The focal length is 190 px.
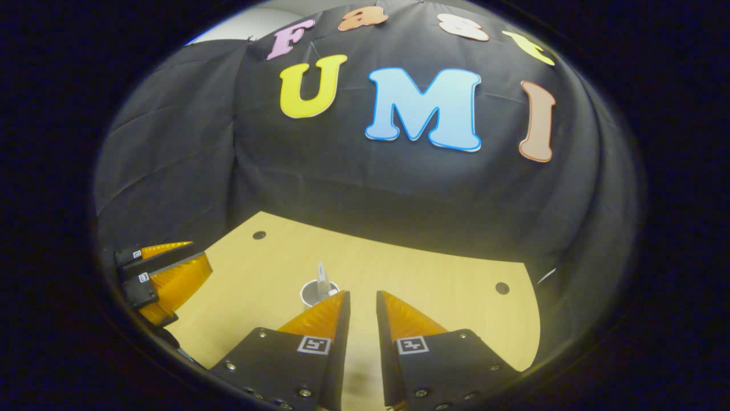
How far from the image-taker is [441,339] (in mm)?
63

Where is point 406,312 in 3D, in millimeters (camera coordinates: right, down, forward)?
(27, 78, 103)

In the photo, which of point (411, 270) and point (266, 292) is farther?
point (411, 270)

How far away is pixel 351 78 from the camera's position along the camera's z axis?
1.504ft

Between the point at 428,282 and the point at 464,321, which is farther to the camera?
the point at 428,282

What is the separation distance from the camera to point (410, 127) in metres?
0.474

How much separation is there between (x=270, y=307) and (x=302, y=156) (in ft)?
1.878

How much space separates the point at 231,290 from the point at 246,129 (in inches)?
30.66

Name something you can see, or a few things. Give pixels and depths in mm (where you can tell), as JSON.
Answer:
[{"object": "desktop", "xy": [433, 297], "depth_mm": 392}, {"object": "cup", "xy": [311, 293]}]

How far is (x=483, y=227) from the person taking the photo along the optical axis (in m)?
0.509

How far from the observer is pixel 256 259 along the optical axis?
17.99 inches

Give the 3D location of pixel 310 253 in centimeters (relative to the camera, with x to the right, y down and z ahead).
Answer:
(-16.5, 14.7, 51.5)

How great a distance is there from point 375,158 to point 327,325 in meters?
0.534

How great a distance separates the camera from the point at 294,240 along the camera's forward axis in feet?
1.858

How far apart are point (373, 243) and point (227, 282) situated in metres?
0.473

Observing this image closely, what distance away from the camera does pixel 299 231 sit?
614 millimetres

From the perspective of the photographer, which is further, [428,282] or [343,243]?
[343,243]

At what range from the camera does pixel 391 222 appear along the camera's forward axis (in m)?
0.607
